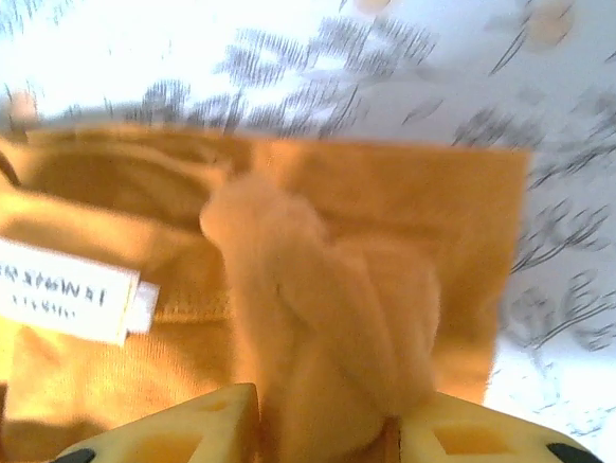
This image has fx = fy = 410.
tool-frame move to the cloth seen at (113, 195):
63 mm left, then 31 mm up, then 54 mm forward
fingertip-to-small white tag seen at (36, 286) displacement:
72 mm left, then 17 mm up, then 21 mm forward
